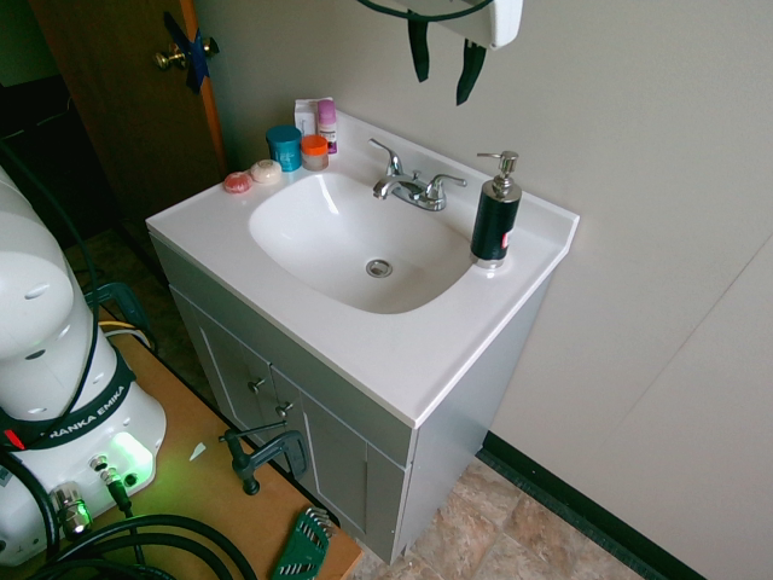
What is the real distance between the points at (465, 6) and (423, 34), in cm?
11.1
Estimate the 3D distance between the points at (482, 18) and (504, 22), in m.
0.027
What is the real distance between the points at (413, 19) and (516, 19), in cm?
15.4
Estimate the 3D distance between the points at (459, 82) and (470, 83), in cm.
1.5
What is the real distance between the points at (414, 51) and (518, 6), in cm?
17.2
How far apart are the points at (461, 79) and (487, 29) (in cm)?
8.5
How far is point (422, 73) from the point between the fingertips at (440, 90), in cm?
4.1
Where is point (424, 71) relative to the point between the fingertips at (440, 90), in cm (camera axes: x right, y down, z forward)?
-2.1, -3.2, 1.4
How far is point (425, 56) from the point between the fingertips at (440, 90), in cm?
5.1
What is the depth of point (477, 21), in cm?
53.5
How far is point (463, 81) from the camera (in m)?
0.612
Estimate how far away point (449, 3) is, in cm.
55.2
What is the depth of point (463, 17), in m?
0.548
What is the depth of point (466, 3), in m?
0.533
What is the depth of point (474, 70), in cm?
60.2
